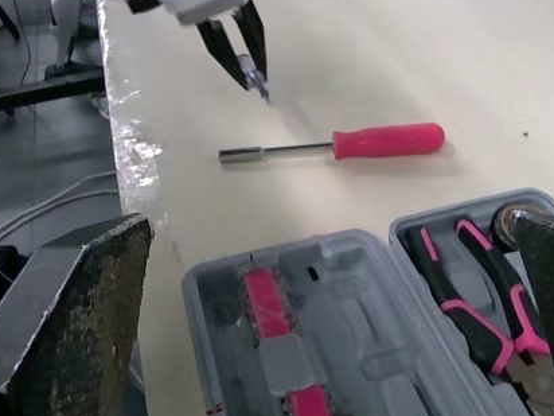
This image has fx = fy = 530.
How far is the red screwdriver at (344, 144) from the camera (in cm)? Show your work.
Real size: about 16.7 cm
Endpoints: (219, 155), (444, 137)
Size in the image = sqrt((444 - 219)^2 + (155 - 137)^2) = 226 px
Distance from the camera = focal length * real size / size in the image = 530 * 16.7 / 226 = 39.2 cm
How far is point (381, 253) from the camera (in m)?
0.307
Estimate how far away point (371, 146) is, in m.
0.387
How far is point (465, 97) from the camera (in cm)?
45.8
